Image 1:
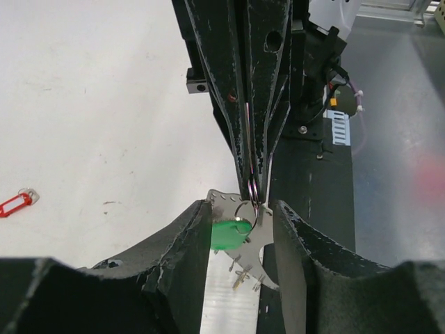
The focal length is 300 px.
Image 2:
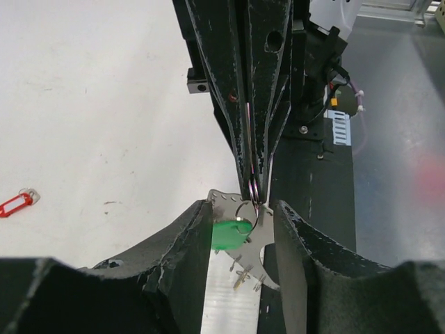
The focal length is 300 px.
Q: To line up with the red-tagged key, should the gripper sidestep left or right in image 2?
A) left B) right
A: A
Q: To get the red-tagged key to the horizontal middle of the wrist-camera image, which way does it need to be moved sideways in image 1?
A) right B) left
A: A
